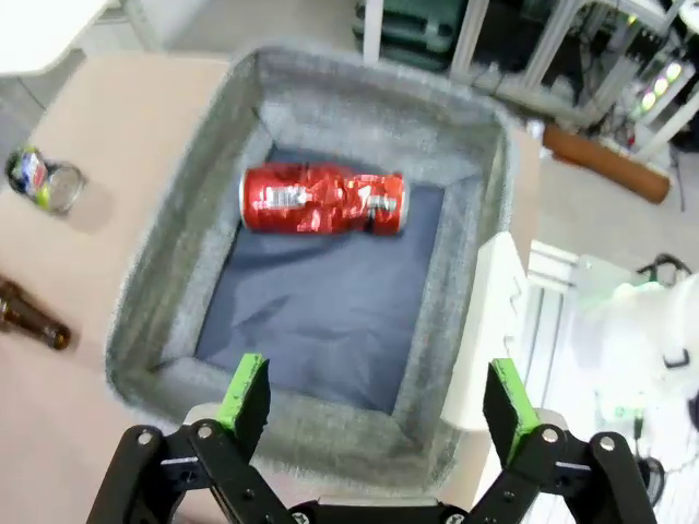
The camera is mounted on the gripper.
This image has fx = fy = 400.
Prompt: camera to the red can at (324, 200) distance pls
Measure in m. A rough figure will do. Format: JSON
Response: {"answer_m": 0.30}

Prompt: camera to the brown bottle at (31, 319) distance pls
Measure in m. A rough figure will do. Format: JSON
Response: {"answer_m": 0.27}

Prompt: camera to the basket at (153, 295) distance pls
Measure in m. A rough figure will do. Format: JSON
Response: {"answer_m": 0.25}

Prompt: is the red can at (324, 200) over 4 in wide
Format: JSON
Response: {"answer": false}

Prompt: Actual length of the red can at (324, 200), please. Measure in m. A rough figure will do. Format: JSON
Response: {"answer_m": 0.13}

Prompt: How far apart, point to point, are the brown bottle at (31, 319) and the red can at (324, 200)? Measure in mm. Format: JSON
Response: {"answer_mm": 288}

